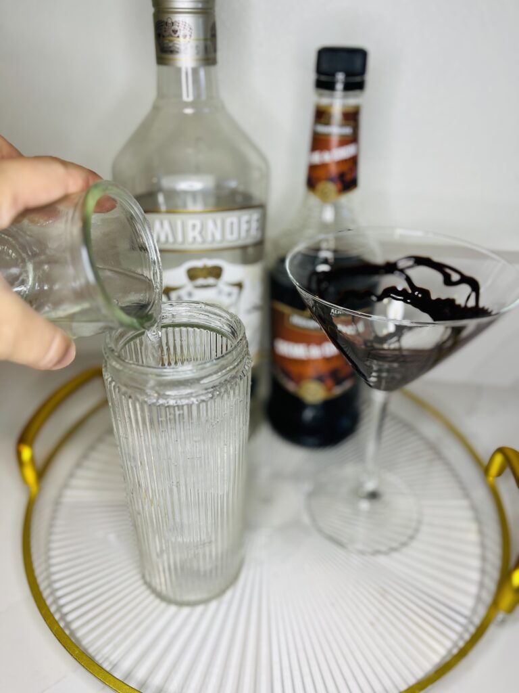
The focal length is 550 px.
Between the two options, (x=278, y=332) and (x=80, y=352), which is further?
(x=80, y=352)

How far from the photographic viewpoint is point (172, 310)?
40 centimetres

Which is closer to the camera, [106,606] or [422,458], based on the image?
[106,606]

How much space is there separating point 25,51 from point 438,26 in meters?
0.39

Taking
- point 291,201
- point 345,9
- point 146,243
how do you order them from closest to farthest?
point 146,243 < point 345,9 < point 291,201

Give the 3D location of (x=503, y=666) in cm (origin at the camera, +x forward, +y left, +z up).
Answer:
(38, -17, -22)

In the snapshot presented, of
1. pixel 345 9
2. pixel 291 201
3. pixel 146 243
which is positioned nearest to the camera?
pixel 146 243

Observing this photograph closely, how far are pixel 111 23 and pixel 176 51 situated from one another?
0.14m

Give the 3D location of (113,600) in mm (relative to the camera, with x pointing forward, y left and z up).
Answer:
(426, 112, -195)

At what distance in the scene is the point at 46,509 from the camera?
0.49 m

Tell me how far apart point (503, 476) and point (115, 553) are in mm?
359

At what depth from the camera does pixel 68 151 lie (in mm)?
577

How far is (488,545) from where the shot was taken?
0.47 metres

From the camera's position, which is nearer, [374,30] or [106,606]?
[106,606]

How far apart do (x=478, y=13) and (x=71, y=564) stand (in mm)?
587

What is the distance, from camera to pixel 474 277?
46 cm

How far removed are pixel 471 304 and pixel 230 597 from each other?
301 mm

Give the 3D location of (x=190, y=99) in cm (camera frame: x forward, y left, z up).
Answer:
(48, 6, 21)

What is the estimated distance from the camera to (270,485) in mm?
546

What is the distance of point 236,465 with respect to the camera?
41cm

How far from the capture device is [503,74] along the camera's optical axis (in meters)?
0.52

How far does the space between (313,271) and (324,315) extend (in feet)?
0.37

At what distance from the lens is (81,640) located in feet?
1.29
